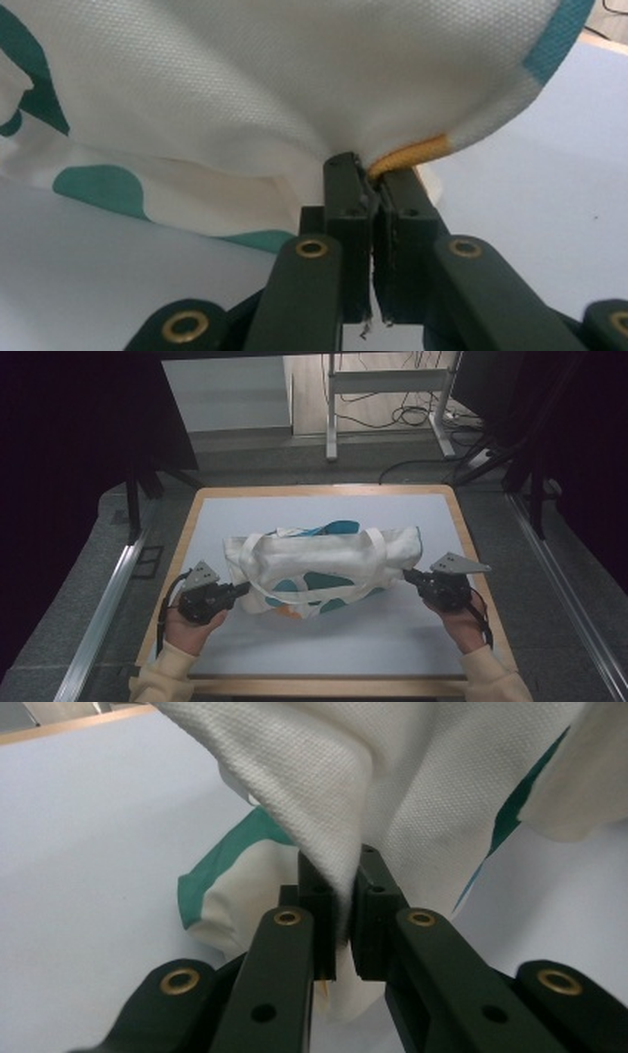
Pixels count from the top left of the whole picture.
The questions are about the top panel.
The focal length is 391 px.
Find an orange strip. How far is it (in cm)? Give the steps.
Pixel: (407, 152)
Edge pixels: (368, 169), (449, 142)
Size in pixels = √((449 - 368)² + (169 - 142)²) = 85 px
Actual size ≈ 2.3 cm
Depth = focal length · actual size / size in pixels = 391 · 2.3 / 85 = 10.6 cm
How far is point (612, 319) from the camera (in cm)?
5.8
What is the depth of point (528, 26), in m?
0.08
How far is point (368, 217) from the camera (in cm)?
8.1
